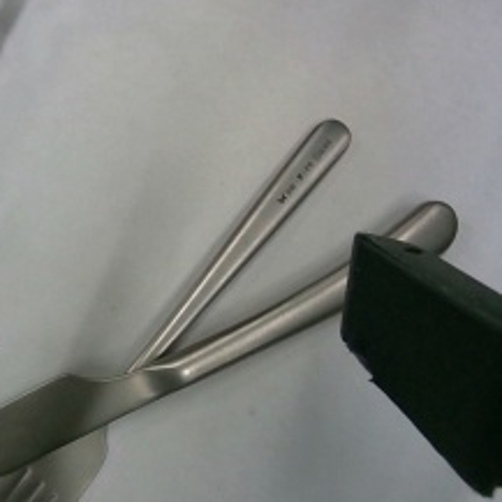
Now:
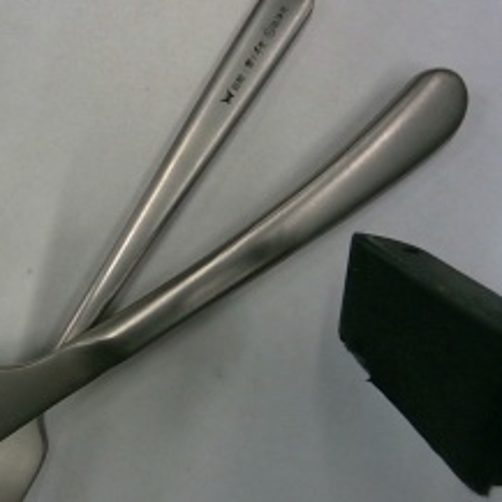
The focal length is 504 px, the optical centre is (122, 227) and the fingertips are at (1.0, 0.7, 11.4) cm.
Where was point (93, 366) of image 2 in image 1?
[155, 389]
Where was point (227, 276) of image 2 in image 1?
[269, 332]
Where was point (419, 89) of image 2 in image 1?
[422, 214]
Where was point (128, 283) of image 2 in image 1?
[192, 328]
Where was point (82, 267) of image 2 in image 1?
[154, 310]
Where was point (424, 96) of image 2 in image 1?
[425, 219]
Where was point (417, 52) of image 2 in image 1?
[421, 186]
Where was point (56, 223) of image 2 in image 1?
[139, 273]
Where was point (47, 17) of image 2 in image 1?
[153, 120]
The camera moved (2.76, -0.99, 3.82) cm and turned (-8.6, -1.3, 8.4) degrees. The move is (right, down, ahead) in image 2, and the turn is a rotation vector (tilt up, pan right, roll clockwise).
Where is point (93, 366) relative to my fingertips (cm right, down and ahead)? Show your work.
Match in image 1: (155, 389)
Lens distortion: small
Without the rotation = (155, 389) rotated by (8.6, 1.3, -8.4) degrees = (182, 302)
Shift in x = 182 − 93 = 89 px
Pixels from centre = 182 − 122 = 60 px
Depth = (focal length × move right − pixels from centre × move ahead) / shift = (504 × 2.76 − 60 × 3.82) / 89 = (1391.04 − 229.2) / 89 = 1161.84 / 89 = 13.1 cm
Right of the camera = (x − centre x) × depth / focal length = (93 − 122) × 13.1 / 504 = -0.8 cm
Down from the camera = (y − centre y) × depth / focal length = (366 − 227) × 13.1 / 504 = 3.6 cm
From the fingertips = (right, down, depth) − fingertips = (-0.8, 3.6, 13.1) − (1.0, 0.7, 11.4) = (-1.8, 2.9, 1.7) cm
If I closed now, would that point be between the fingertips? no
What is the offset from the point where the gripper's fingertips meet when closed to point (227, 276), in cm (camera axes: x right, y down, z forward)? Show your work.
Match in image 1: (269, 332)
Lens distortion: small
Without the rotation = (269, 332) rotated by (8.6, 1.3, -8.4) degrees = (287, 233)
Shift in x = 287 − 227 = 60 px
Pixels from centre = 287 − 122 = 165 px
Depth = (focal length × move right − pixels from centre × move ahead) / shift = (504 × 2.76 − 165 × 3.82) / 60 = (1391.04 − 630.3) / 60 = 760.74 / 60 = 12.7 cm
Right of the camera = (x − centre x) × depth / focal length = (227 − 122) × 12.7 / 504 = 2.6 cm
Down from the camera = (y − centre y) × depth / focal length = (276 − 227) × 12.7 / 504 = 1.2 cm
From the fingertips = (right, down, depth) − fingertips = (2.6, 1.2, 12.7) − (1.0, 0.7, 11.4) = (1.6, 0.5, 1.3) cm
If I closed now, would that point be between the fingertips? maybe
